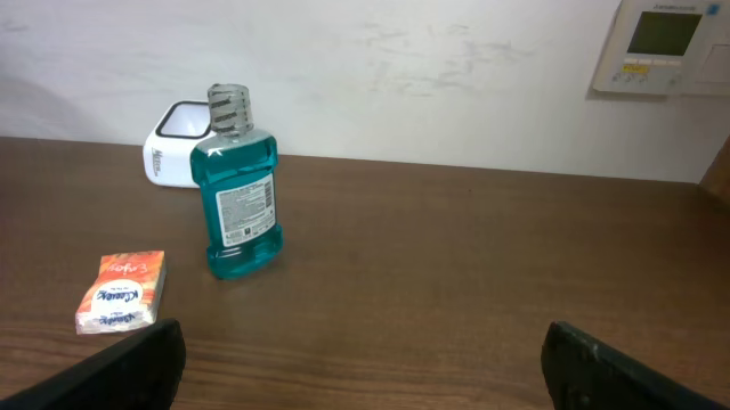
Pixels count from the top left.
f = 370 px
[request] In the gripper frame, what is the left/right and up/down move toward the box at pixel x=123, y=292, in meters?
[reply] Left by 0.189 m, down by 0.113 m.
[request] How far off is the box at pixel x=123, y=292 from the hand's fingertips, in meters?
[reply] 0.272 m.
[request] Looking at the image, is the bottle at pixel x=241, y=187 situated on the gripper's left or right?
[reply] Left.
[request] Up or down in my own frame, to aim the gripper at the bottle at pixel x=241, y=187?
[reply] Down.
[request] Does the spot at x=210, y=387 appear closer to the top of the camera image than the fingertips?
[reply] No.
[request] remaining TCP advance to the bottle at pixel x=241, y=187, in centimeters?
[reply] 22.3 cm.
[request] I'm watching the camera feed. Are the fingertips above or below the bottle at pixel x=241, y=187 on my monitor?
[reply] Below.
